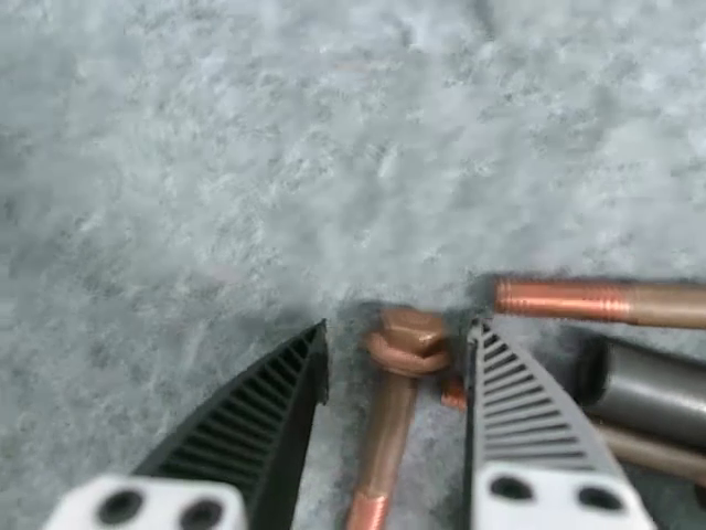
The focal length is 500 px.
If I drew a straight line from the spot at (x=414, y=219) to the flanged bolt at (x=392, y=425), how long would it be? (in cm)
I get 5.4 cm.
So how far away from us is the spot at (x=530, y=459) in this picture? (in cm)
That's 7.9 cm.
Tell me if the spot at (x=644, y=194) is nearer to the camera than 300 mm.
yes
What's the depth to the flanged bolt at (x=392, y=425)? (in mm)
Estimated at 131 mm.
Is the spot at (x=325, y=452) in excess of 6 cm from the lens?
yes
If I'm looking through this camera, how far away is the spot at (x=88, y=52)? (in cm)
The spot at (x=88, y=52) sits about 12.2 cm away.
